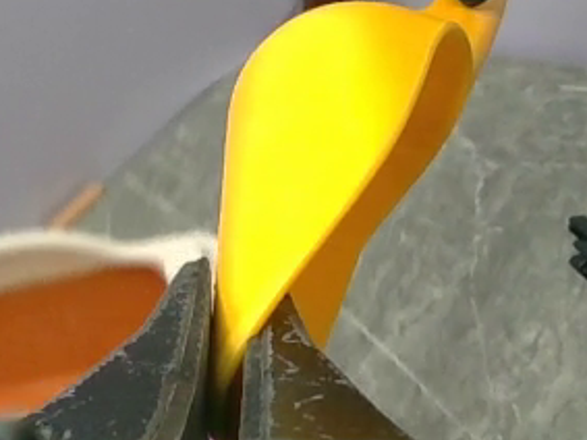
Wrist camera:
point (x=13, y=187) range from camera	33.3 inches.
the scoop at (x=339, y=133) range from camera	5.4 inches.
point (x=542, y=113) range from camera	32.7 inches.
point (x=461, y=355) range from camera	25.0 inches.
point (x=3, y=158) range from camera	32.4 inches.
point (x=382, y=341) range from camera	26.2 inches.
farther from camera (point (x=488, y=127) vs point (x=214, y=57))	Point (x=214, y=57).
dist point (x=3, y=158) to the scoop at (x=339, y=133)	29.6 inches.
